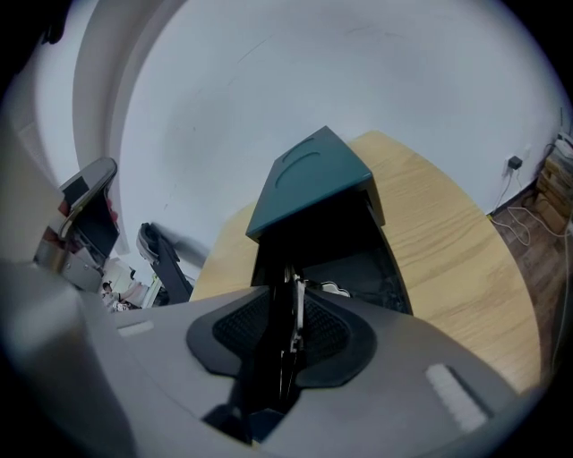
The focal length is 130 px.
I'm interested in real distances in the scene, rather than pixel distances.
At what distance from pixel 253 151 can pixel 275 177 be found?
0.571 ft

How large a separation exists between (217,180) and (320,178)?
0.402 m

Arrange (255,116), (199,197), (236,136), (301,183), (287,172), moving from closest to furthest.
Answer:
(301,183)
(287,172)
(255,116)
(236,136)
(199,197)

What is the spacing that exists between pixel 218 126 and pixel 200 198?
29.0 centimetres

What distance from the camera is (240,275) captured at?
25.4cm

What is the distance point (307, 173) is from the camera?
0.159 meters

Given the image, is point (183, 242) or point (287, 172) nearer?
point (287, 172)

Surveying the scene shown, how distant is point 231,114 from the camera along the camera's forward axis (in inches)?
10.53

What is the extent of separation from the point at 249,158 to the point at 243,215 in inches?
7.09

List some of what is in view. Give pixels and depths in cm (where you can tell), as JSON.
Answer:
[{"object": "tray floor", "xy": [358, 267]}, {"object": "lid", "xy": [308, 183], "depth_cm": 14.1}]

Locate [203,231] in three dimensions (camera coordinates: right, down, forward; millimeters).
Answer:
(-429, 26, 635)

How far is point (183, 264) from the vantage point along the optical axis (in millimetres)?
1056

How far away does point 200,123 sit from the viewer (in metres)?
0.282

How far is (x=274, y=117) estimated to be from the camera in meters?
0.269

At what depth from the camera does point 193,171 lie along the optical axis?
0.394 metres

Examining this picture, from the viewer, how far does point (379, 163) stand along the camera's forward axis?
0.188m

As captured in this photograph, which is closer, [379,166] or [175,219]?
[379,166]

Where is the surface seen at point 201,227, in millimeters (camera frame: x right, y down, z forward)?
(-426, 7, 615)
